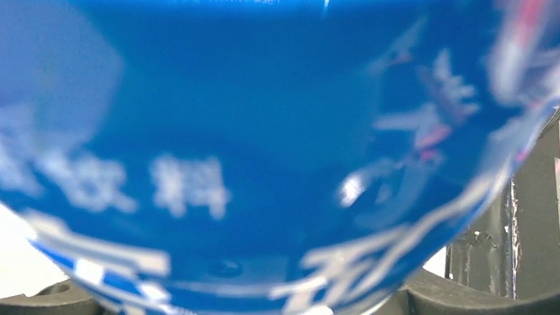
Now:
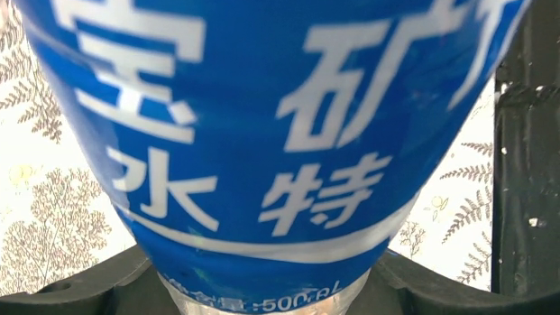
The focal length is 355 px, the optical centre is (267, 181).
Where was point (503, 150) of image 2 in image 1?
[451, 275]
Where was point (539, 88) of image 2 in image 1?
[477, 232]
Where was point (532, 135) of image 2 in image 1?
[471, 268]
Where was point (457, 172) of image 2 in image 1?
hidden
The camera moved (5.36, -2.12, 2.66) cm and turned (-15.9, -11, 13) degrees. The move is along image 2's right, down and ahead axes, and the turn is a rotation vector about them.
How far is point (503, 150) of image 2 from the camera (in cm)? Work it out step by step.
Same point in image 1: (451, 275)
Lens distortion: small
Corrected for the turn = (451, 275) rotated by (15.9, 11, -13) degrees = (551, 124)
Parallax in x = 551 - 503 = 48 px
Pixels from centre = 551 - 267 = 284 px
Depth = (focal length * move right - pixels from centre * move ahead) / parallax = (355 * 5.36 - 284 * 2.66) / 48 = (1902.8 - 755.44) / 48 = 1147.36 / 48 = 23.9 cm
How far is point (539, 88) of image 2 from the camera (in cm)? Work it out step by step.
Same point in image 1: (477, 232)
Lens distortion: small
Corrected for the turn = (477, 232) rotated by (15.9, 11, -13) degrees = (583, 68)
Parallax in x = 583 - 539 = 44 px
Pixels from centre = 583 - 267 = 316 px
Depth = (focal length * move right - pixels from centre * move ahead) / parallax = (355 * 5.36 - 316 * 2.66) / 44 = (1902.8 - 840.56) / 44 = 1062.24 / 44 = 24.1 cm
